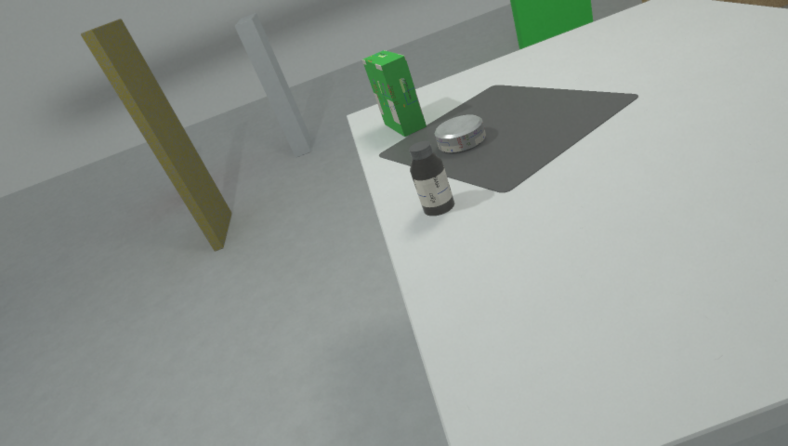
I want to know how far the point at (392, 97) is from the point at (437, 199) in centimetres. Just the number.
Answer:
33.5
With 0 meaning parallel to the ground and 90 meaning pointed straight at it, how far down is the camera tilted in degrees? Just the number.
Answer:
30
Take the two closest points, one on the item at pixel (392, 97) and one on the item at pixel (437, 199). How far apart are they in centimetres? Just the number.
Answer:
28.3
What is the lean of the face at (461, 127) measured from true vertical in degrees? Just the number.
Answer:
89
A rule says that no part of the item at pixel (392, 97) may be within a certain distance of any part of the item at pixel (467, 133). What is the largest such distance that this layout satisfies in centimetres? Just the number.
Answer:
9.8
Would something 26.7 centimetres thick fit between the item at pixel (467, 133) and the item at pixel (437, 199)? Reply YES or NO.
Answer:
NO.
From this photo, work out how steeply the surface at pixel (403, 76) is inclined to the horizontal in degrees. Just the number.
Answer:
90
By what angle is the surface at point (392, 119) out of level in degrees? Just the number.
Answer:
90
